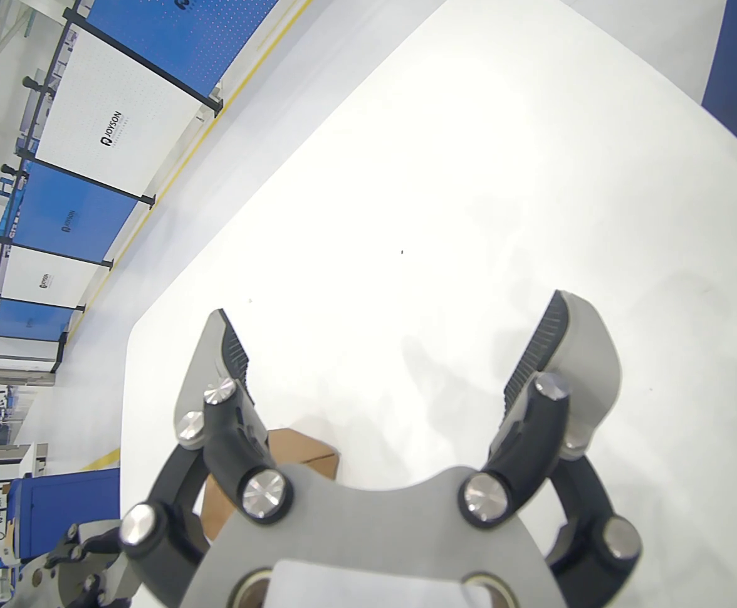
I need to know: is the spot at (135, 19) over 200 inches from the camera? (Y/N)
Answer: N
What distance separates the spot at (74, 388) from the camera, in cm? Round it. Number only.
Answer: 396
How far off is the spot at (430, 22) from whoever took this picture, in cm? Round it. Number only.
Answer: 33
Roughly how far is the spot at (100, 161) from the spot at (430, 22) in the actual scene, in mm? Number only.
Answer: 4101
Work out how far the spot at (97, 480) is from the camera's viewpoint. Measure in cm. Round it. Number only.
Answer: 102
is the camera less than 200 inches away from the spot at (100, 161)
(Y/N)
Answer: Y
